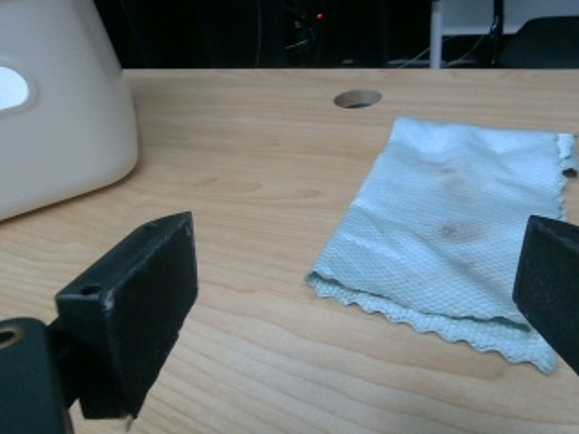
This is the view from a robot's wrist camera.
The 3D distance between the cloth at (453, 225) and point (266, 55) comes to one hundred forty-seven centimetres.
The z-distance from the camera to point (306, 357) is eighteen centimetres.
Of the cloth at (453, 225) and point (116, 221), the lower depth value goes to the cloth at (453, 225).
Looking through the camera, point (543, 172) is about twenty-four centimetres away.
From the look of it, point (266, 55) is one hundred fifty-four centimetres from the camera.
Between point (219, 56) and point (125, 405), the one more in the foreground is point (125, 405).
The distance from the camera to point (328, 165) comes out to thirty-one centimetres.
